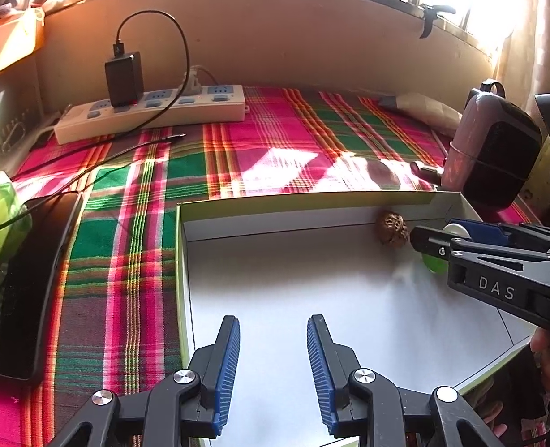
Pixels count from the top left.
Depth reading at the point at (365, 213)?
~20.3 cm
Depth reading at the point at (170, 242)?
~18.2 cm
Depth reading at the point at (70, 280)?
~15.0 cm
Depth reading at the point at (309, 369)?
~13.3 cm
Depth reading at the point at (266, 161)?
~25.9 cm
